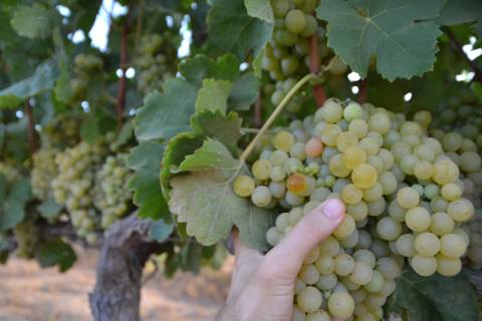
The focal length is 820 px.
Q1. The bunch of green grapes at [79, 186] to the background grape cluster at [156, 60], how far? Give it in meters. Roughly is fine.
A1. 0.29

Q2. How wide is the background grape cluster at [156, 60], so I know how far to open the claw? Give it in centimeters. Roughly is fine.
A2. 8

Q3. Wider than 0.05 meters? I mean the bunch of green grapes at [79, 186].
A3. Yes

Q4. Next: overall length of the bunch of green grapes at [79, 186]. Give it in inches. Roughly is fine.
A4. 7

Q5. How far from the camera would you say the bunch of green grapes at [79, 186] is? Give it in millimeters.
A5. 1640

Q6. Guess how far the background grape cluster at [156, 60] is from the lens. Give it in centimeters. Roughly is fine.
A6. 164

